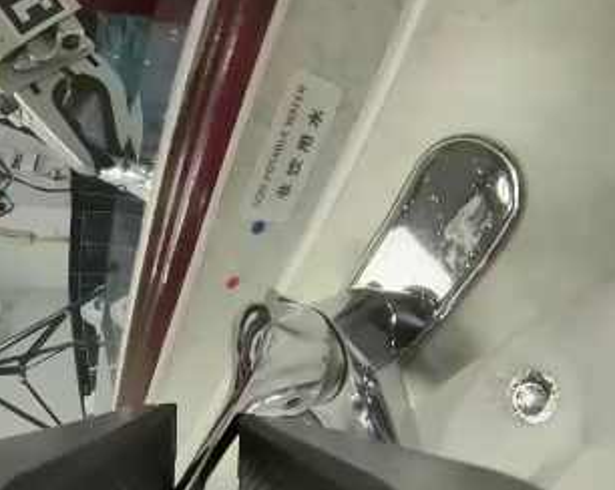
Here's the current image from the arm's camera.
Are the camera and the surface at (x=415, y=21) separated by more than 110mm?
Yep

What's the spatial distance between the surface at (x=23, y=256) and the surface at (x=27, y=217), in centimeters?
~23.8cm

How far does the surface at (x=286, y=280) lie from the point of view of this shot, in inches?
~10.3in

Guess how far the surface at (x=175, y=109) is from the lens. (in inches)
~5.3in

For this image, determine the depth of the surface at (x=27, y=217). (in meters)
~1.116m

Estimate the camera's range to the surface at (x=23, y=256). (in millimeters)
~1164mm

